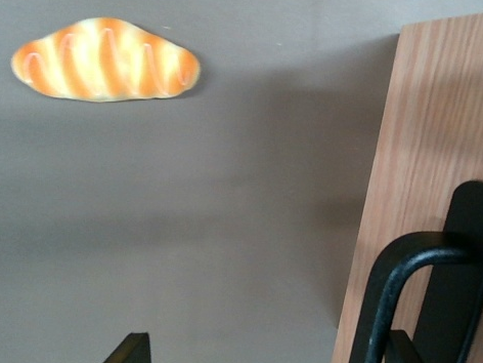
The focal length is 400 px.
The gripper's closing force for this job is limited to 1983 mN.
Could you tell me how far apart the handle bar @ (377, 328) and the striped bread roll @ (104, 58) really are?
26.9 cm
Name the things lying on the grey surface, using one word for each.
bread, board
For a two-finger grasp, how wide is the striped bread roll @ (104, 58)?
6.1 cm
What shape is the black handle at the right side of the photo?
It is a rounded bar that bends in a curve.
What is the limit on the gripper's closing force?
1983 mN
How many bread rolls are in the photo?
Just one
